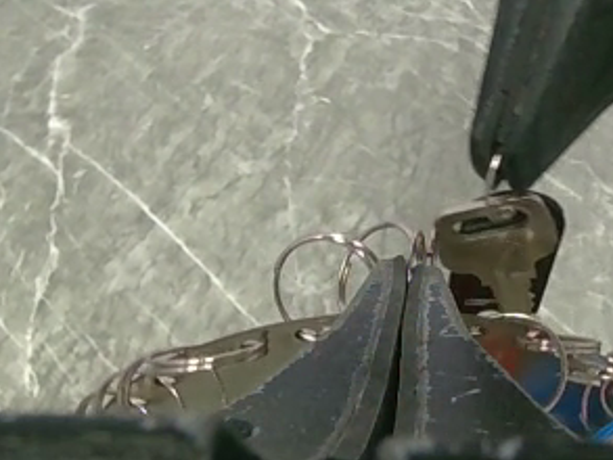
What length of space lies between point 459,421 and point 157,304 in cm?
42.5

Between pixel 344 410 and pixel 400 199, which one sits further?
pixel 400 199

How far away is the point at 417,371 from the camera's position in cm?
9.5

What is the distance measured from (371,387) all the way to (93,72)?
1.933ft

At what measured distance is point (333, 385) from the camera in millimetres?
92

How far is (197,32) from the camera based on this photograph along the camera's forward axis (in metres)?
0.672

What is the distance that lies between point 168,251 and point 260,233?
56 millimetres

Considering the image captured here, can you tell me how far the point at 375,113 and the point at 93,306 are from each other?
23.6 cm

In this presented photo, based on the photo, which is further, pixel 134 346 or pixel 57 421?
pixel 134 346

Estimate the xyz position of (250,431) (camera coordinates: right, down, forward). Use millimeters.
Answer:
(-5, 19, 79)

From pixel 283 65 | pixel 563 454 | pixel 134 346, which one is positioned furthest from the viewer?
pixel 283 65

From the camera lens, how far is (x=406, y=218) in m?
0.526

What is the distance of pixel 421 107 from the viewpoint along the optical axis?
59.8 centimetres

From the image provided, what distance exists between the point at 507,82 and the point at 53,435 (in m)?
0.118

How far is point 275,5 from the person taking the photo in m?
0.695

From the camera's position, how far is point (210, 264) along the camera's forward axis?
1.676ft

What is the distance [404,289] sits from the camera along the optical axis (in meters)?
0.131

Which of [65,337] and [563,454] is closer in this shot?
[563,454]

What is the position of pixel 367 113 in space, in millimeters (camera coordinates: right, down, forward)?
(45, -85, 597)

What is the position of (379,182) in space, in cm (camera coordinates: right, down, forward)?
(5.0, -3.2, 54.8)

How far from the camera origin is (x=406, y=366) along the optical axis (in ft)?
0.322

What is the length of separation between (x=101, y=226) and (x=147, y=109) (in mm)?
113

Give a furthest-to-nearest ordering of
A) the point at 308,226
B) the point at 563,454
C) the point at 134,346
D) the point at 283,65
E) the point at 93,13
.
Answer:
the point at 93,13 > the point at 283,65 > the point at 308,226 > the point at 134,346 > the point at 563,454
